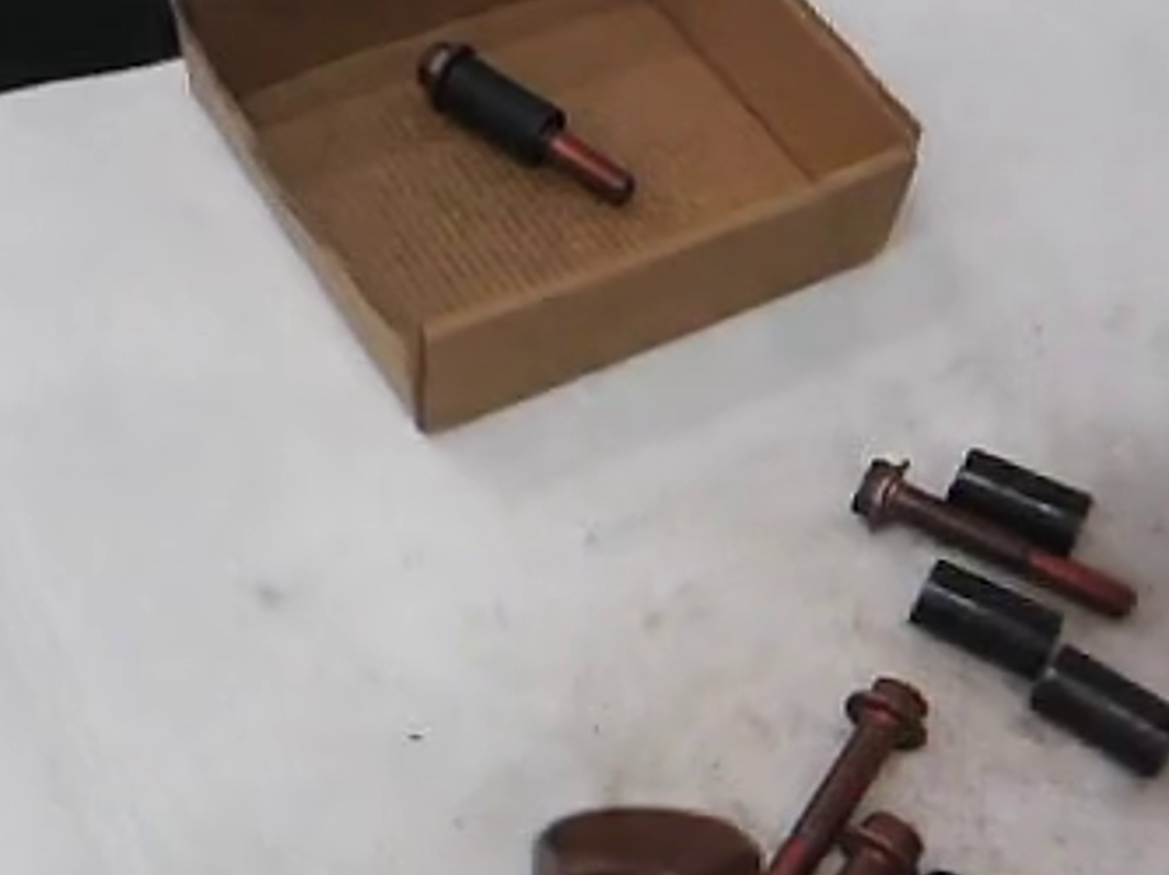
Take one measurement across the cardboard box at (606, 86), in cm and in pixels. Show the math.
Real span ≈ 16.8 cm
Edges: (277, 218), (810, 5)
Span in the image = √((810 - 277)² + (218 - 5)²) = 574 px
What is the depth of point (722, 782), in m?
0.404
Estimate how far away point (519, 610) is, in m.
0.427
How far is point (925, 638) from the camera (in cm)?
43.1
